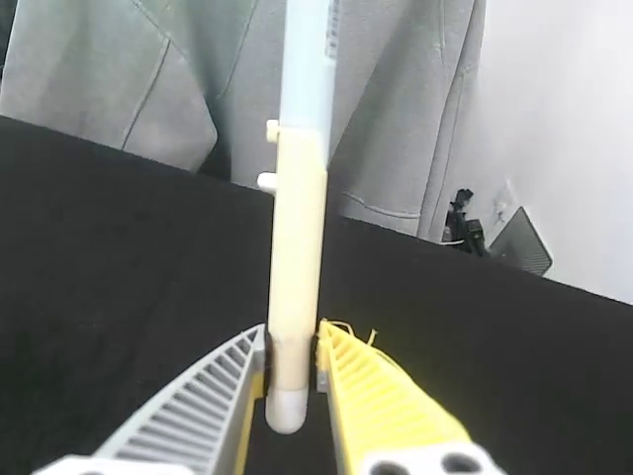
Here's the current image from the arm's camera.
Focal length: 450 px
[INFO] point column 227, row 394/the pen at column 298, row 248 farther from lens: pen at column 298, row 248
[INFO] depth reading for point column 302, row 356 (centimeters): 12.7
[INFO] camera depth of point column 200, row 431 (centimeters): 8.5
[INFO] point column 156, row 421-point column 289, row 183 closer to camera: point column 156, row 421
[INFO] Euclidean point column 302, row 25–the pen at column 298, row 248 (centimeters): 5.6
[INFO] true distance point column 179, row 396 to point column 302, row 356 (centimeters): 4.1
